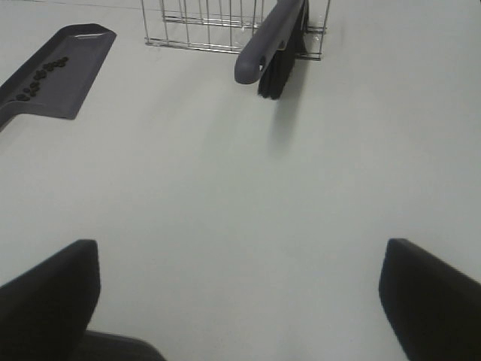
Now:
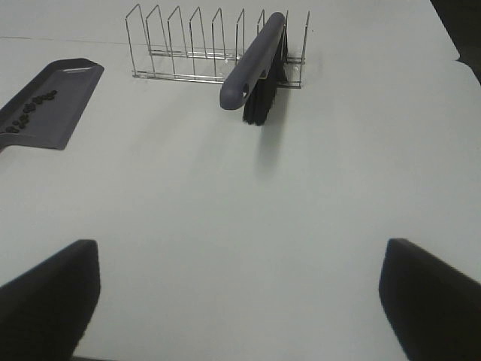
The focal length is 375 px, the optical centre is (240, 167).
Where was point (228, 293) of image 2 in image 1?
[236, 273]
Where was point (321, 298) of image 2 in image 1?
[331, 282]
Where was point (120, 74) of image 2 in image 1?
[133, 41]
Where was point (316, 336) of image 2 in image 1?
[323, 321]
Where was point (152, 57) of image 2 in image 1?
[165, 23]
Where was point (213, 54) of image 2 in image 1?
[230, 21]
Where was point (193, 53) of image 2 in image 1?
[209, 19]
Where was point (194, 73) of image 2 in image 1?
[209, 41]
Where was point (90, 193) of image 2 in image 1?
[100, 166]
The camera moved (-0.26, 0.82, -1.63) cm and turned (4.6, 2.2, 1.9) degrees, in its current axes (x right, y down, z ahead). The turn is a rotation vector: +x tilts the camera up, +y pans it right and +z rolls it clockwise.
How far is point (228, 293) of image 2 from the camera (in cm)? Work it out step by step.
Match in image 1: (236, 273)
Lens distortion: small
Without the rotation = (236, 273) rotated by (-4.6, -2.2, -1.9) degrees = (225, 307)
Shift in y = 307 − 293 = 14 px
Pixels from centre = 307 − 167 = 140 px
Depth = (focal length × move down − pixels from centre × move ahead) ÷ shift = (375 × 0.82 − 140 × (-1.63)) ÷ 14 = (307.5 − (-228.2)) ÷ 14 = 535.7 ÷ 14 = 38.3 cm
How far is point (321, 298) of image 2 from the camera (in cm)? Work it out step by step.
Match in image 1: (331, 282)
Lens distortion: small
Without the rotation = (331, 282) rotated by (-4.6, -2.2, -1.9) degrees = (323, 312)
Shift in y = 312 − 298 = 14 px
Pixels from centre = 312 − 167 = 145 px
Depth = (focal length × move down − pixels from centre × move ahead) ÷ shift = (375 × 0.82 − 145 × (-1.63)) ÷ 14 = (307.5 − (-236.35)) ÷ 14 = 543.85 ÷ 14 = 38.8 cm
